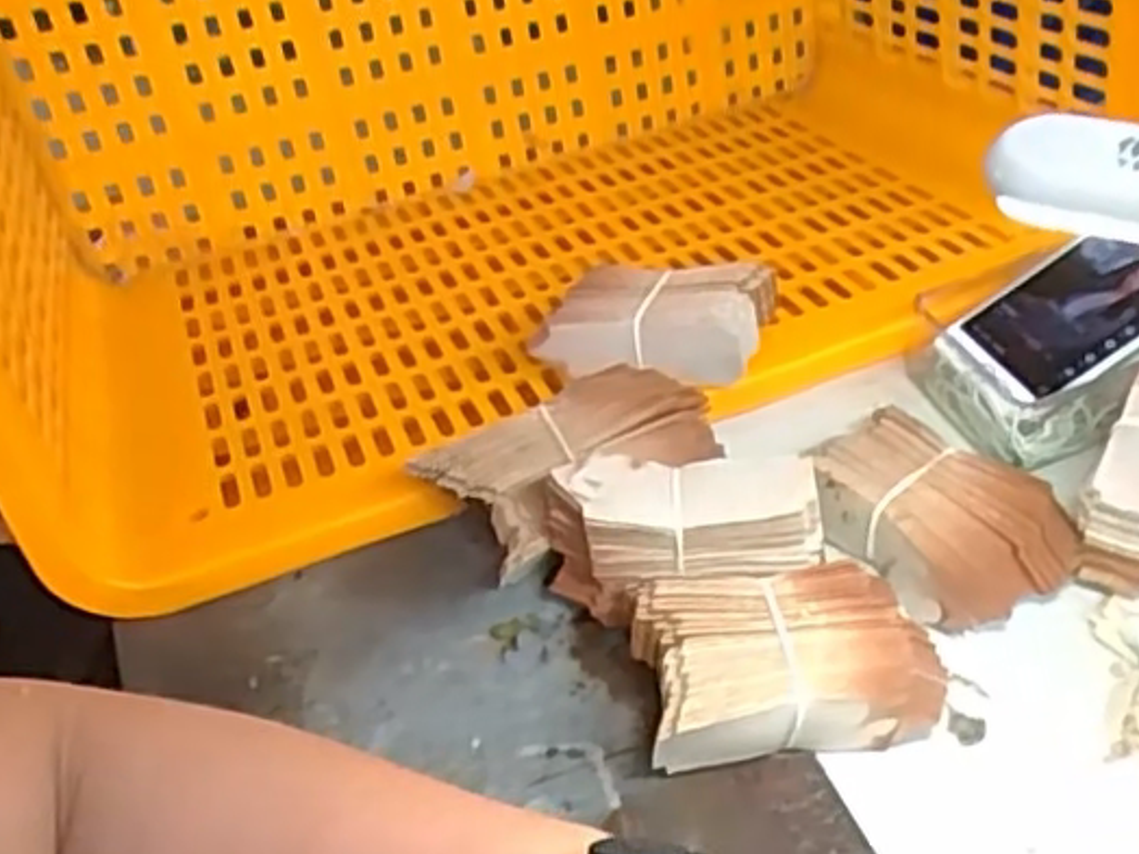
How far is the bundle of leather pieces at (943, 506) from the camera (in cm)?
55.7
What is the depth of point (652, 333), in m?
0.616
